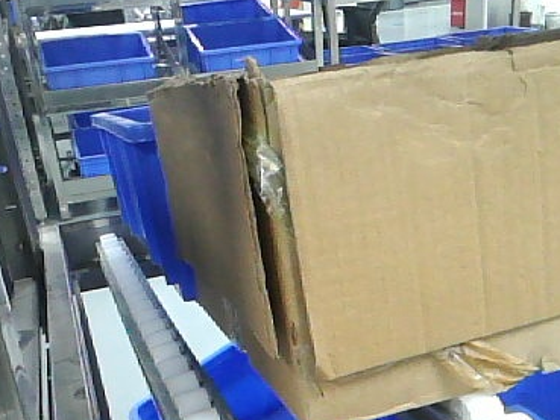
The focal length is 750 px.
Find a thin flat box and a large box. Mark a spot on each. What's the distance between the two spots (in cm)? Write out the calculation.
Thin flat box: pixel (525, 370), depth ~ 43.8 cm
Large box: pixel (509, 190), depth ~ 40.5 cm
Gap across the image ~ 10.2 cm
Depth gap = 43.8 - 40.5 = 3.3 cm
Total distance = sqrt(gap across the image**2 + depth gap**2) = sqrt(10.2**2 + 3.3**2) = 10.7 cm
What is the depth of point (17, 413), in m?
0.303
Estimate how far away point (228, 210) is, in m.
0.441
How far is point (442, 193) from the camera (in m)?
0.391
